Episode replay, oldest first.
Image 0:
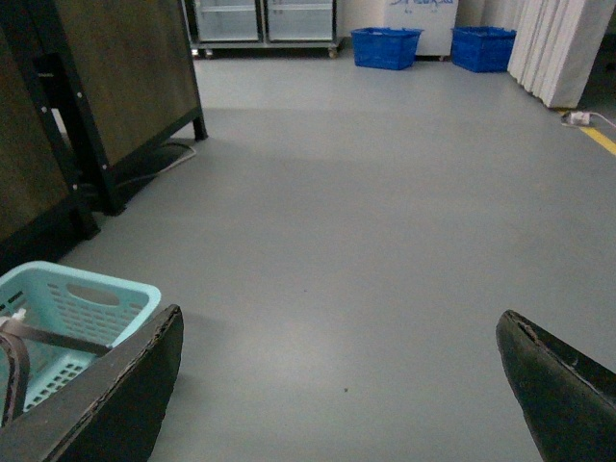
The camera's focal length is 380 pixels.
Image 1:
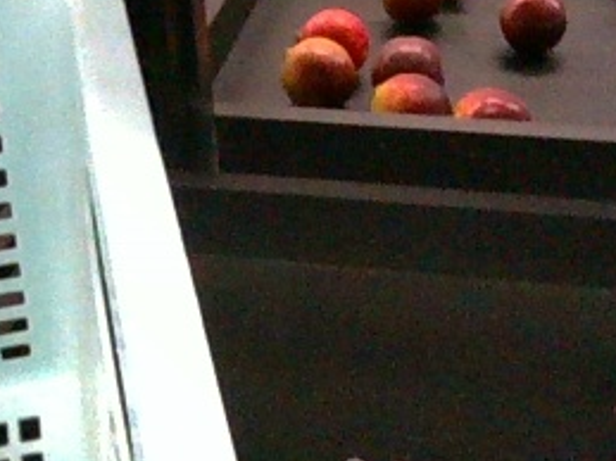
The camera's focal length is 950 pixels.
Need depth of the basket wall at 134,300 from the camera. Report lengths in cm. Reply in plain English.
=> The depth of the basket wall at 134,300 is 21.4 centimeters.
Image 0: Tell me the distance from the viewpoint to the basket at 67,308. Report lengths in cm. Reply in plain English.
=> The camera is separated from the basket at 67,308 by 68.0 centimeters.
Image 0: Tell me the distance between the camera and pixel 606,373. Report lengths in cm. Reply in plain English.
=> The scene depth at pixel 606,373 is 7.4 centimeters.
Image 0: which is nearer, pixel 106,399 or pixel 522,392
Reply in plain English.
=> Between pixel 106,399 and pixel 522,392, the one closer to the camera is pixel 106,399.
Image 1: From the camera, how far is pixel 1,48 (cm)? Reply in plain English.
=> The distance from the camera to pixel 1,48 is 32.0 centimeters.
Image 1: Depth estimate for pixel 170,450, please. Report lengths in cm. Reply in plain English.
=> The distance between the lens and pixel 170,450 is 18.4 centimeters.
